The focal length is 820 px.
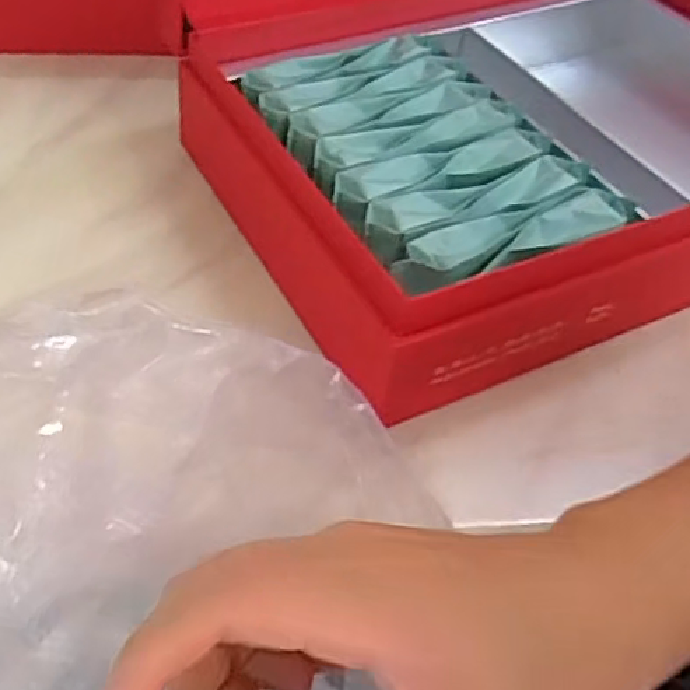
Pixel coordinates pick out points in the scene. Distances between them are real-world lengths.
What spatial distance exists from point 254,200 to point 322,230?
7.3 cm

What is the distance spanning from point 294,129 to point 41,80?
0.758ft

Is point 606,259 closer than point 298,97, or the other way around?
point 606,259

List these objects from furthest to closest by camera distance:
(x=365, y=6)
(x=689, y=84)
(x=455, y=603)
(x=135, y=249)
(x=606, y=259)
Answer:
(x=689, y=84)
(x=365, y=6)
(x=135, y=249)
(x=606, y=259)
(x=455, y=603)

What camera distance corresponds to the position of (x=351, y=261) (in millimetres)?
356

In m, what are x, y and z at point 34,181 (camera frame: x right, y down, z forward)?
(-0.188, -0.099, 0.467)

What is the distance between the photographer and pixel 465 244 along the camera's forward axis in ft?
1.272

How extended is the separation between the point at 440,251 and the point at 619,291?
0.091 meters

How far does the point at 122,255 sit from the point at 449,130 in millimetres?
191

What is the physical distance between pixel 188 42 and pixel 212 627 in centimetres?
35.4

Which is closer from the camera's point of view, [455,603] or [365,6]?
[455,603]

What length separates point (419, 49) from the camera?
0.497 meters

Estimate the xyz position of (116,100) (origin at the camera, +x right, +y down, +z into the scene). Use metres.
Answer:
(-0.158, -0.170, 0.536)

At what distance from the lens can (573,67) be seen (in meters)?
0.606

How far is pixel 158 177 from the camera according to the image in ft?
1.589

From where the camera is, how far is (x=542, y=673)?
0.213 meters

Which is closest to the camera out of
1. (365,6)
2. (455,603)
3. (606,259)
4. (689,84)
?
(455,603)

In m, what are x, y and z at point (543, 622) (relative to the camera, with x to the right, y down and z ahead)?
(0.047, 0.066, 0.218)

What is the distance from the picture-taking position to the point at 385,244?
1.292ft

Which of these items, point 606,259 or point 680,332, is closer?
point 606,259

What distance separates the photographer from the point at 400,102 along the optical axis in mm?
458

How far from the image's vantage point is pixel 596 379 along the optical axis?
420 mm

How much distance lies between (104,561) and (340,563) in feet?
0.188
